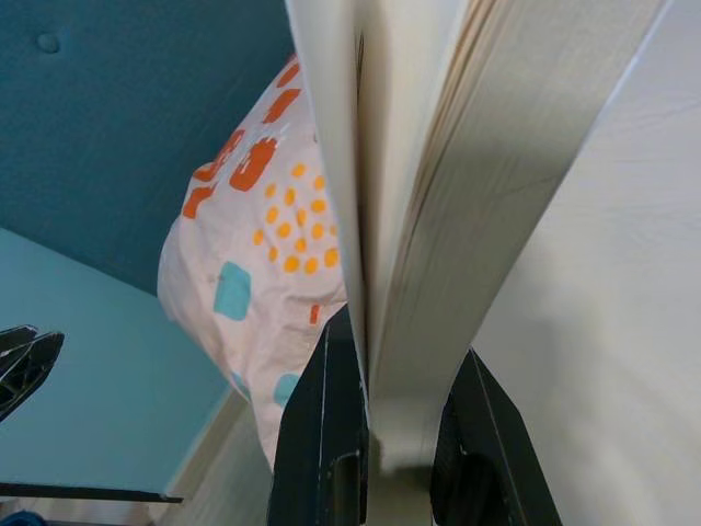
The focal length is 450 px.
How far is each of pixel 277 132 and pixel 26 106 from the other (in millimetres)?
347

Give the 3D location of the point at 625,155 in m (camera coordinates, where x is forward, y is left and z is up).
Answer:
(0.366, -0.227, 0.084)

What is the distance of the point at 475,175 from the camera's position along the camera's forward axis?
2.03 inches

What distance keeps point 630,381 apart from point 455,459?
263 millimetres

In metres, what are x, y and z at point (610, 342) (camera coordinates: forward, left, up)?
(0.291, -0.170, -0.055)

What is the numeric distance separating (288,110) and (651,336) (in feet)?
1.349

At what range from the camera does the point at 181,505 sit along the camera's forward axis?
105.7 centimetres

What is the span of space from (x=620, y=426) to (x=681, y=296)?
93 millimetres

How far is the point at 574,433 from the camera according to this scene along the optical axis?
27.5cm

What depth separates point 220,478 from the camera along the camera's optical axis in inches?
40.52

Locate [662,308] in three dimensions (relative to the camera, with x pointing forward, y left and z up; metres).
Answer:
(0.286, -0.200, -0.033)

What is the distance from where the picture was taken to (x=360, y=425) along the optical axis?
0.209 ft

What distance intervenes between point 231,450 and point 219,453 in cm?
2.7

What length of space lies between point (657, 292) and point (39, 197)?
706mm

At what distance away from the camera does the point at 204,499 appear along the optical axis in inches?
40.39

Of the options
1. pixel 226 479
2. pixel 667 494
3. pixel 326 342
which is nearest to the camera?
pixel 326 342

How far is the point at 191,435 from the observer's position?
0.976 metres

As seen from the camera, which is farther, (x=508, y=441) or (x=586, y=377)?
(x=586, y=377)

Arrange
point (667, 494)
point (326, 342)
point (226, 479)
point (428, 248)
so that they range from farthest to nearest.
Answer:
point (226, 479) → point (667, 494) → point (326, 342) → point (428, 248)

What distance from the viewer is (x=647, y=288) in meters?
0.297

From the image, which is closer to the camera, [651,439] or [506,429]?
[506,429]

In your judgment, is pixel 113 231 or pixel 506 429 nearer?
pixel 506 429

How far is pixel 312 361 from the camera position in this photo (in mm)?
76
